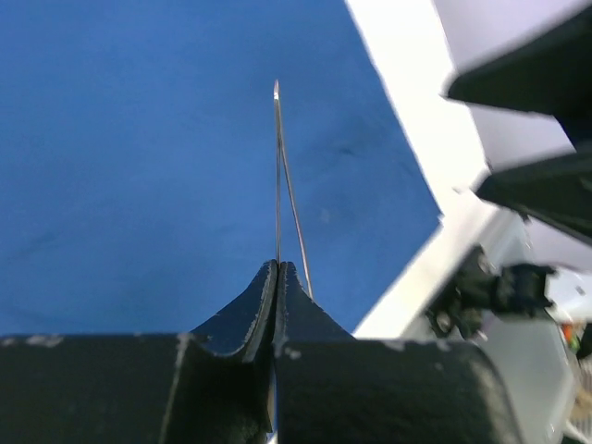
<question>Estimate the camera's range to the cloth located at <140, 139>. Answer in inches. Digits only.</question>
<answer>13.0</answer>
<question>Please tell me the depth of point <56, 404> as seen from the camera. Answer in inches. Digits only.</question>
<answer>1.2</answer>
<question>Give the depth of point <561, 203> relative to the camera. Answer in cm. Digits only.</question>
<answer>16.5</answer>
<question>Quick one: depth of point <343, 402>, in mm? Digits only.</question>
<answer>29</answer>
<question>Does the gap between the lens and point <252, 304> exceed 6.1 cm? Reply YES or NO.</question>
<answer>YES</answer>
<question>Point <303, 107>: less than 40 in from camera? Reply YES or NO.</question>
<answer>YES</answer>
